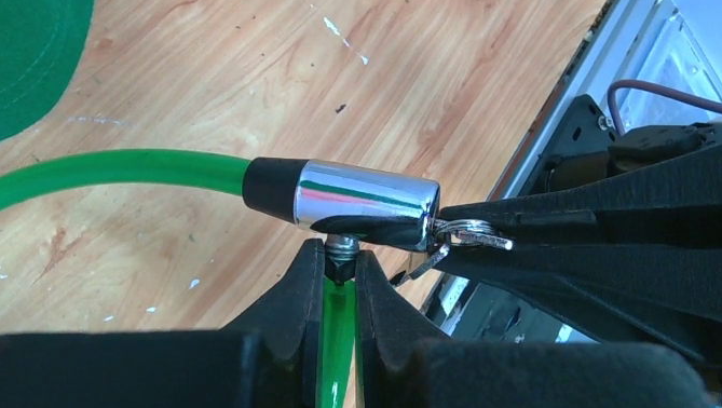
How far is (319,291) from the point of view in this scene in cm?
10.2

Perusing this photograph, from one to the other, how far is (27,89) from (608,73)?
49.7cm

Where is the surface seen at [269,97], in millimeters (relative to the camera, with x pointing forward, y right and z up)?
(292, -58, 67)

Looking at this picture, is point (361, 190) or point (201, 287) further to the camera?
point (201, 287)

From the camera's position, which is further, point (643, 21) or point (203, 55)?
point (643, 21)

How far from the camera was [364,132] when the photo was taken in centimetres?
32.4

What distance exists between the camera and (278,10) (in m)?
0.299

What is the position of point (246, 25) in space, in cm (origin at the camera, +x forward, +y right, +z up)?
(28.7, -7.2, 11.2)

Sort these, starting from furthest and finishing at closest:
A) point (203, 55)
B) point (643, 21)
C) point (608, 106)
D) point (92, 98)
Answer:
1. point (643, 21)
2. point (608, 106)
3. point (203, 55)
4. point (92, 98)

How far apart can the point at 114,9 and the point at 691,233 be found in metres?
0.280

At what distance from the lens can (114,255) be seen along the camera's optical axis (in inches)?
9.57

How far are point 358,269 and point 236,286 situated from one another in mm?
173

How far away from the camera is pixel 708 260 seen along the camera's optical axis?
0.104 metres

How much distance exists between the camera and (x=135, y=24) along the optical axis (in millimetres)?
256

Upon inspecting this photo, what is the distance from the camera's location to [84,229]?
0.776 feet

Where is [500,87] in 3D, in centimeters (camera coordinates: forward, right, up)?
(39.3, 11.6, 9.7)

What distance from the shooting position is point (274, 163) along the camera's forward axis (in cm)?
13.8

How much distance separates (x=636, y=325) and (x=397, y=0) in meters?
0.289

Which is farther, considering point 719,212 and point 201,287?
point 201,287

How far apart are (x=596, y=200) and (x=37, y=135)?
0.827 feet

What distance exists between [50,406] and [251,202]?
0.108m

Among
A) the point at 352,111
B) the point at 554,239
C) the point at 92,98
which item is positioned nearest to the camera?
the point at 554,239

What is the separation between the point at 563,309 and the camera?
14.9 cm
